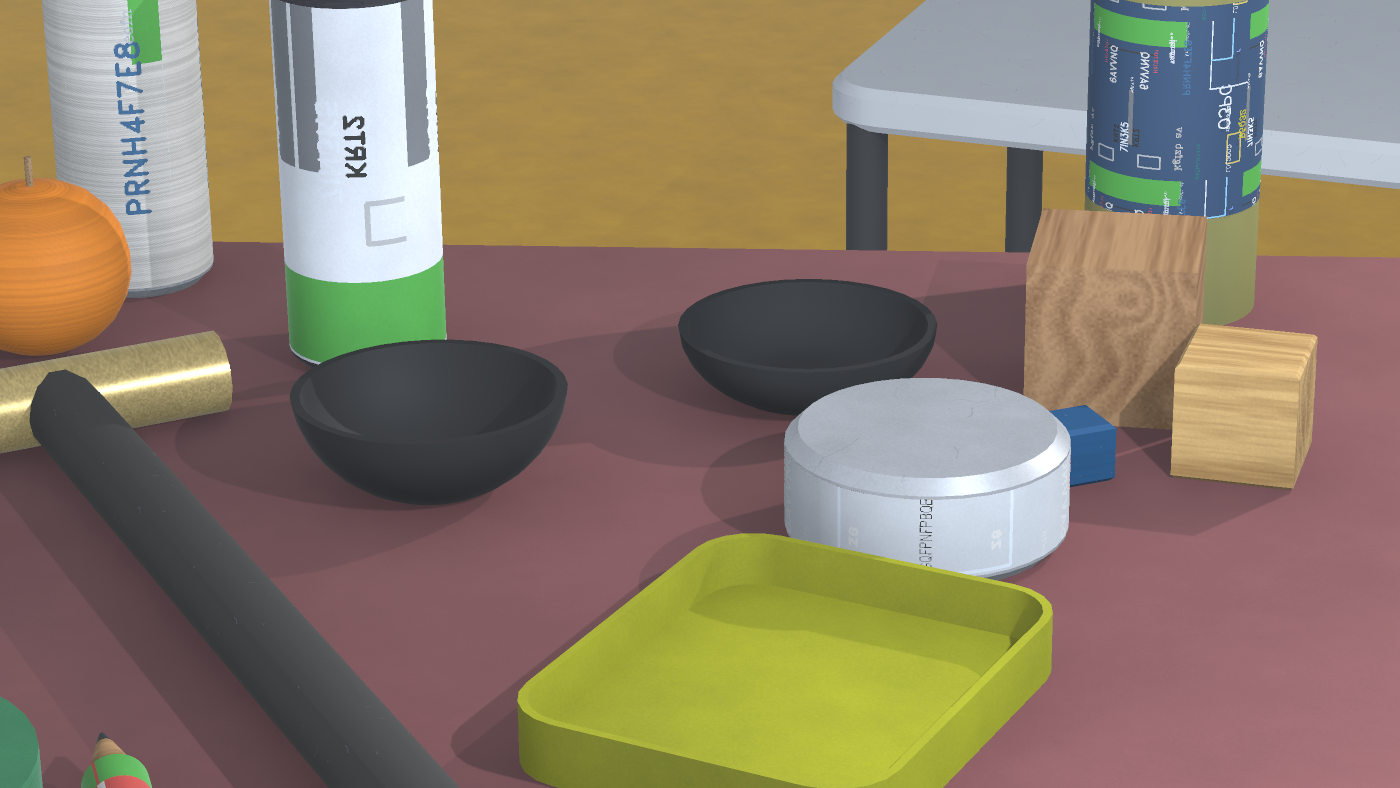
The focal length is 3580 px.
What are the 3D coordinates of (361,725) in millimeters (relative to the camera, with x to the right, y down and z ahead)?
(-86, 84, 911)

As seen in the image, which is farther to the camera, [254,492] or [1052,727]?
[254,492]

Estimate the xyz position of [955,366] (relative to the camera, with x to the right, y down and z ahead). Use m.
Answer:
(0.086, -0.009, 1.202)

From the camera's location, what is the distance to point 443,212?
354.6 cm

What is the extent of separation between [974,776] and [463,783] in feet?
0.438

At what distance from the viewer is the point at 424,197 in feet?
3.880

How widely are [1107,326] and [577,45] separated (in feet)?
9.736

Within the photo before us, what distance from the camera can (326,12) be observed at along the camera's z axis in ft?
3.761

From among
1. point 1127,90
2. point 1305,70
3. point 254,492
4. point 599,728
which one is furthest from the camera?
point 1305,70

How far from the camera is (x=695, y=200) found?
357.0cm

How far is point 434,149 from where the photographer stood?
1.185 metres

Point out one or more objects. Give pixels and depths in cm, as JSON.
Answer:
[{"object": "cube", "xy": [1112, 311], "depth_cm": 113.7}, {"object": "tray", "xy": [787, 674], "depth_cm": 98.4}]

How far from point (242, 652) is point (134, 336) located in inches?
11.57

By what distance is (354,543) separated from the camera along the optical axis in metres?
1.075

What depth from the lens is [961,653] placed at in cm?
99.5

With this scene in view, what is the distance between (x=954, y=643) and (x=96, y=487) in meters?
0.266

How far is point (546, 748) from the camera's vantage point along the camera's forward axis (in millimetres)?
930

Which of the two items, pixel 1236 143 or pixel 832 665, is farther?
pixel 1236 143
